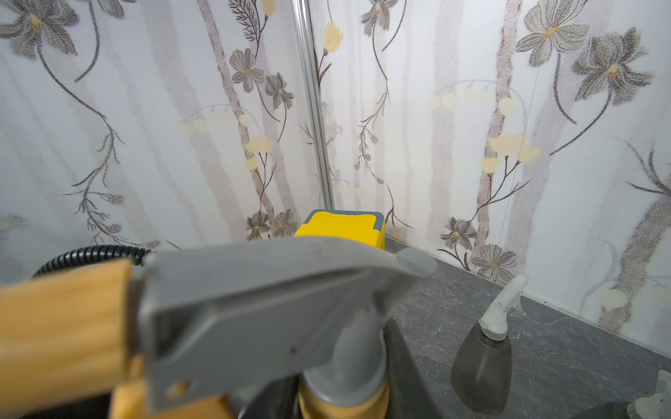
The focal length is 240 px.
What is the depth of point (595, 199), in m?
0.430
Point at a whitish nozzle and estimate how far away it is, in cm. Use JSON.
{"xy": [492, 322], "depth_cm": 32.6}
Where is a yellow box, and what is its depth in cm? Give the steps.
Location: (360, 226)
Opposite edges: (305, 219), (384, 231)
Span in the image = √((384 - 305)² + (231 - 219)²) = 80 px
True span ≈ 21.1 cm
Distance from the camera = focal length · true span / span in the image = 240 · 21.1 / 80 = 63.3 cm
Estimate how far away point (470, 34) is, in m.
0.476
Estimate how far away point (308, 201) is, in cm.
91.1
